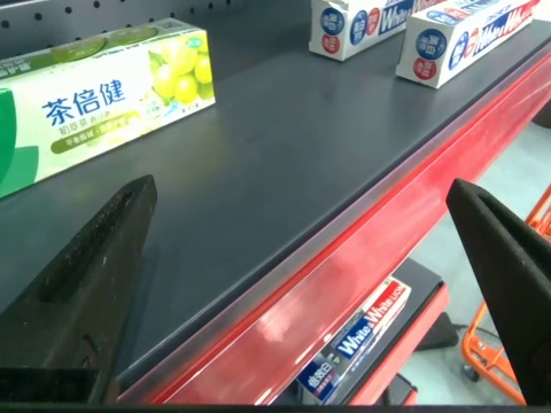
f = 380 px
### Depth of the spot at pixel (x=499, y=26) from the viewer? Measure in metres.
0.317 m.

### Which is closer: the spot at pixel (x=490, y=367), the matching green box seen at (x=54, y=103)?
The matching green box seen at (x=54, y=103).

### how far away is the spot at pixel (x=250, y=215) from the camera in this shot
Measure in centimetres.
18.9 cm.

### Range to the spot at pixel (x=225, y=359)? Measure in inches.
5.8 in.

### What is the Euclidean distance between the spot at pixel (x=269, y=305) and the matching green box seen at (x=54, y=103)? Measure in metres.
0.150 m.

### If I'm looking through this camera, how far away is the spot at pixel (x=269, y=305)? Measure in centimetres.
16.1 cm.

